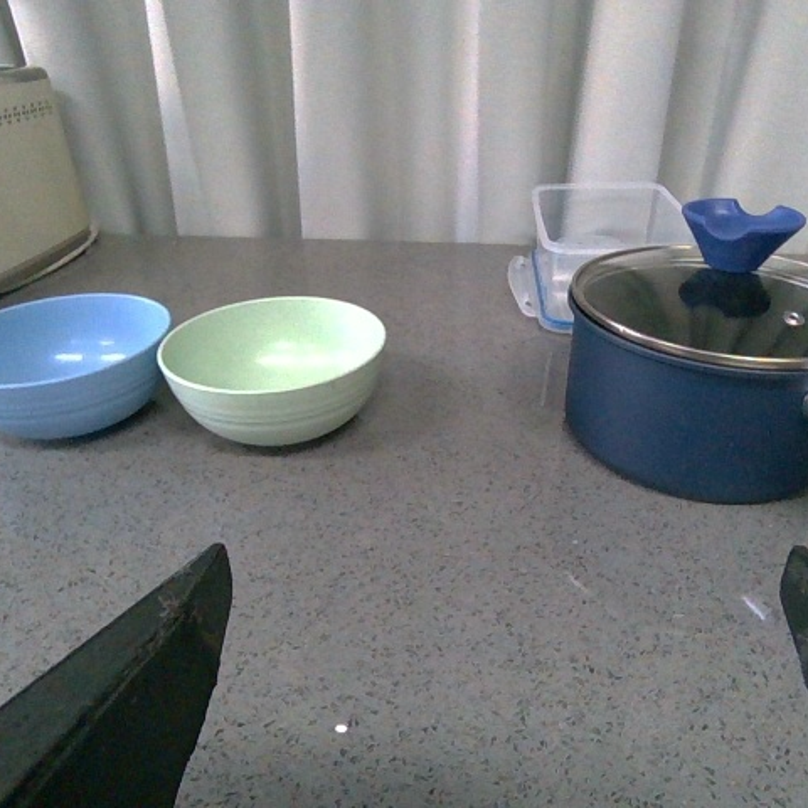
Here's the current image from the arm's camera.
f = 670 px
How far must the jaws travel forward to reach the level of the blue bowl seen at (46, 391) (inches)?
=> 9.5 in
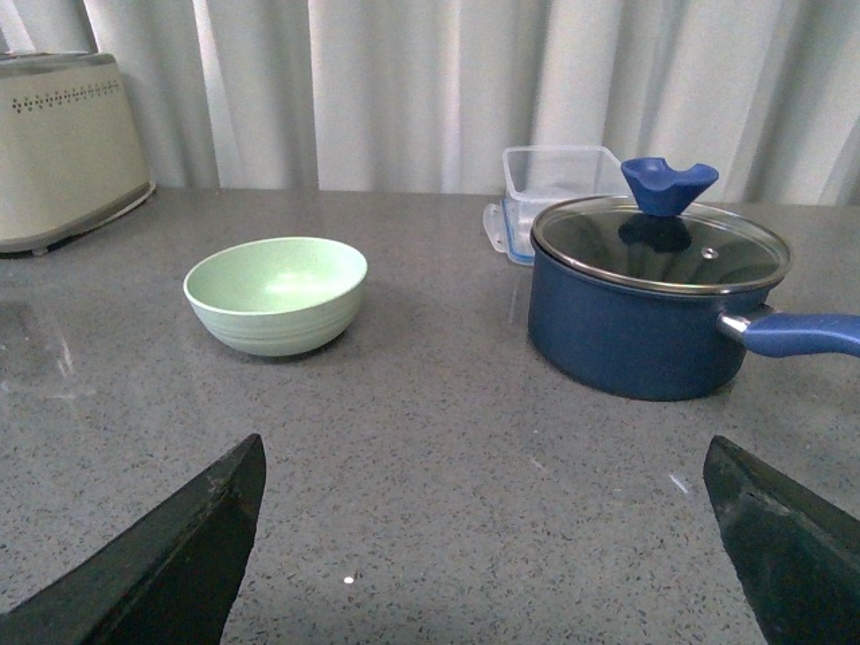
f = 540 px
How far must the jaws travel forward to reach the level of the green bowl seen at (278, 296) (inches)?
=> 13.0 in
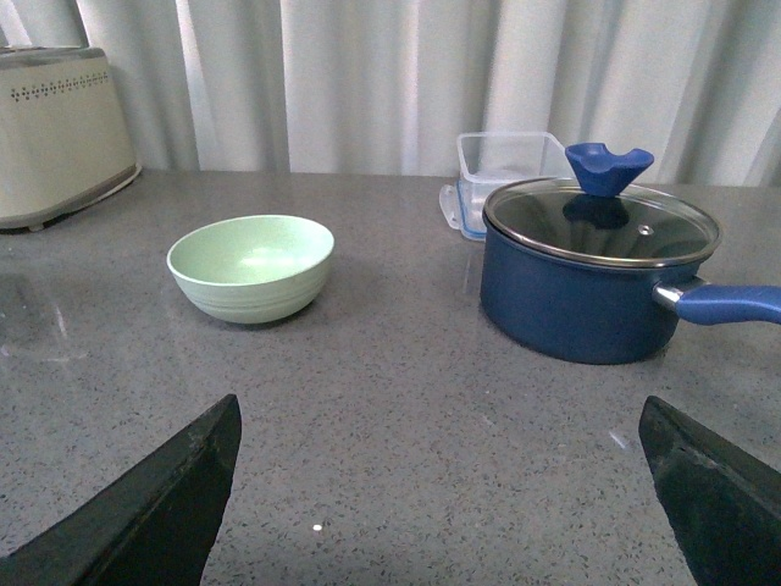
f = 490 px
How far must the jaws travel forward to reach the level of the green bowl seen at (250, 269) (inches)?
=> 12.9 in
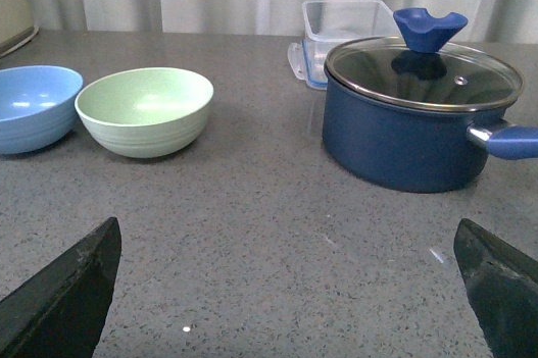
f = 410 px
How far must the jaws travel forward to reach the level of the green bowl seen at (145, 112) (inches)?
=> 13.2 in
